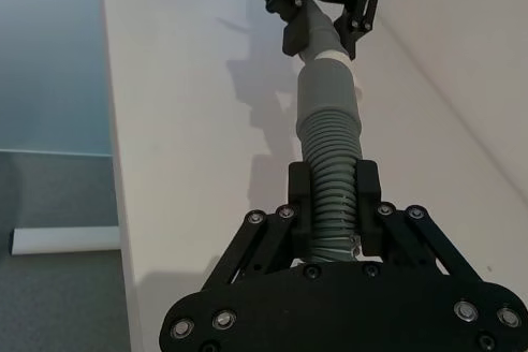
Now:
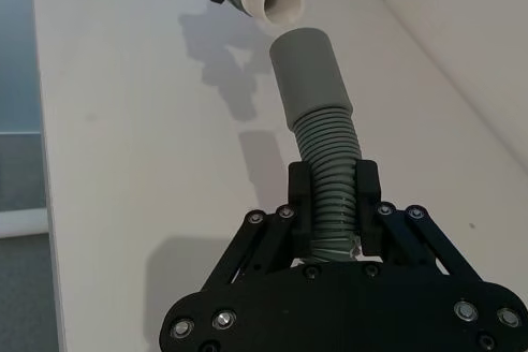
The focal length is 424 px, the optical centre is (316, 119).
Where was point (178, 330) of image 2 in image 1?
on the gripper
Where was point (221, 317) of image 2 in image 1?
on the gripper
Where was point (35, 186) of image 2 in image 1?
[55, 205]
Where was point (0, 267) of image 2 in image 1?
[14, 284]
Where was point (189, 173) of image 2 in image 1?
[239, 204]
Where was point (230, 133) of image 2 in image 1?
[273, 170]
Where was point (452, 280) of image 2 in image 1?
on the gripper
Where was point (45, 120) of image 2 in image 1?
[119, 149]
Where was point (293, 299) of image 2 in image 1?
on the gripper
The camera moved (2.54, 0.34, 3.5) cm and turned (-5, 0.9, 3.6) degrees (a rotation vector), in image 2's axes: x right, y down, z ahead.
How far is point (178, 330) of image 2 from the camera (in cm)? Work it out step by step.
Same point in image 1: it moves with the camera, so can't triangulate
Depth by eye ≈ 10.6 cm
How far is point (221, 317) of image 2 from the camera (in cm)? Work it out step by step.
Same point in image 1: it moves with the camera, so can't triangulate
Depth by eye ≈ 10.8 cm
